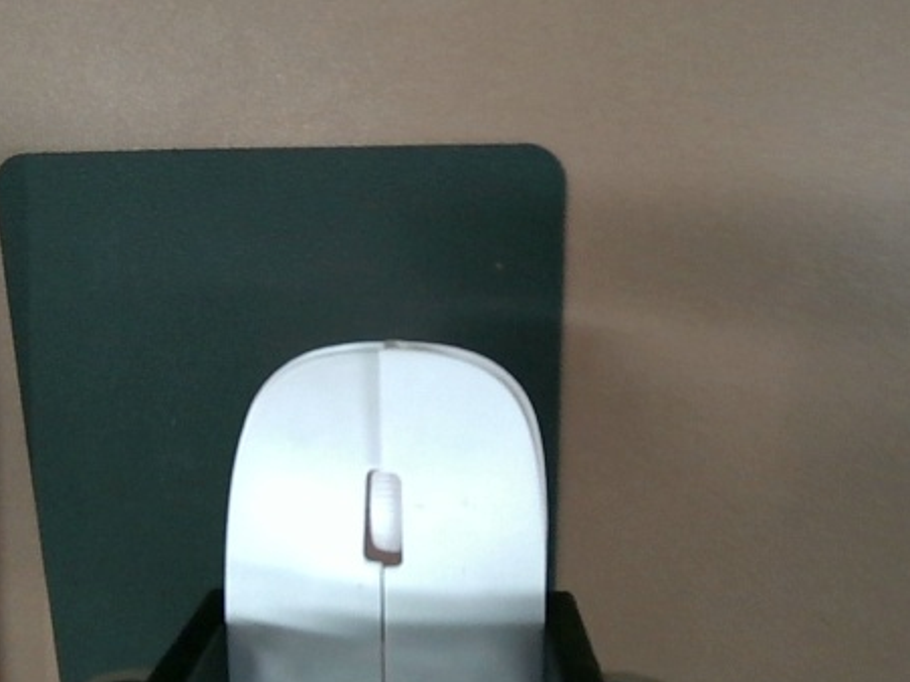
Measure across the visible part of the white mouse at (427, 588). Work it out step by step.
True size ~ 5.5 cm
Edges: (226, 588), (545, 588)
Size in the image = 545 - 226 = 319 px
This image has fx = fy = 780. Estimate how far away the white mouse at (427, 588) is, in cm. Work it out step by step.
Distance from the camera = focal length * true size / size in the image = 780 * 5.5 / 319 = 13.4 cm
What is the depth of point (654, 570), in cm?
23.4
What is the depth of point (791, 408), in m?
0.220
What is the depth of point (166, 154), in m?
0.217
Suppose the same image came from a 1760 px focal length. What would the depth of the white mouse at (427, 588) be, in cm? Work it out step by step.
Distance from the camera = focal length * true size / size in the image = 1760 * 5.5 / 319 = 30.3 cm
